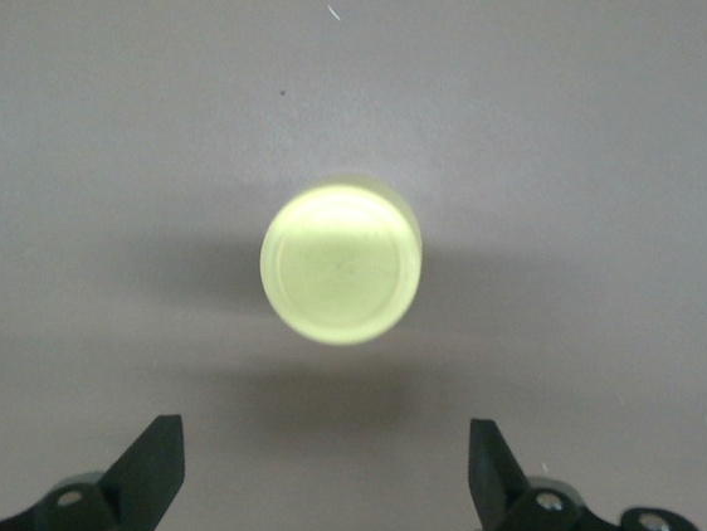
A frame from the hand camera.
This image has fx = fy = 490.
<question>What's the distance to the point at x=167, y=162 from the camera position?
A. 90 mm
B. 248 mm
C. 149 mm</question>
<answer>B</answer>
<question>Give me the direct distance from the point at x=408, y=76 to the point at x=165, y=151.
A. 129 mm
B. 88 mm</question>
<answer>A</answer>
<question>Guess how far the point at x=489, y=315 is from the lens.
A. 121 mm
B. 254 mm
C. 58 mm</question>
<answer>B</answer>
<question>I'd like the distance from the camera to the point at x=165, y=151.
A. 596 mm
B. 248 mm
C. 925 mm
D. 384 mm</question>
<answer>B</answer>
